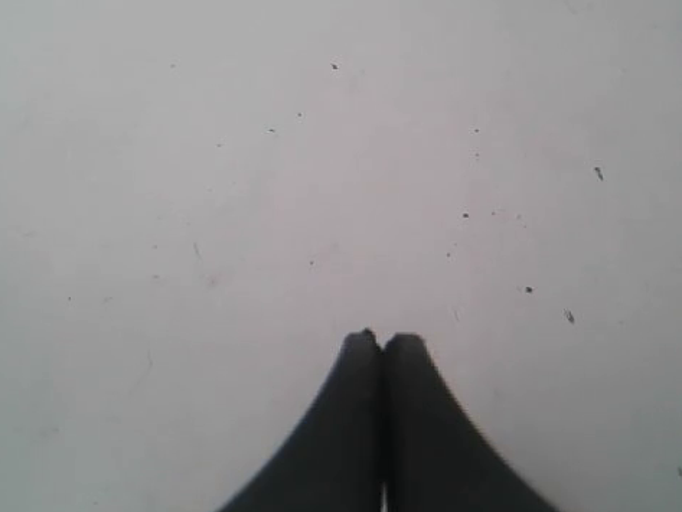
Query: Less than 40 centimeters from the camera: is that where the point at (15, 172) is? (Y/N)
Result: Y
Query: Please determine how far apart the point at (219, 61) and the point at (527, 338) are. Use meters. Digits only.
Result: 0.201
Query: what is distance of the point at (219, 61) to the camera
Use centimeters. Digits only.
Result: 34.7
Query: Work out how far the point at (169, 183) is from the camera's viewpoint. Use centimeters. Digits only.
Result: 29.7
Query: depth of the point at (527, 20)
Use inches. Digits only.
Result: 14.5
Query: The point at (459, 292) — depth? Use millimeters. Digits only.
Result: 263
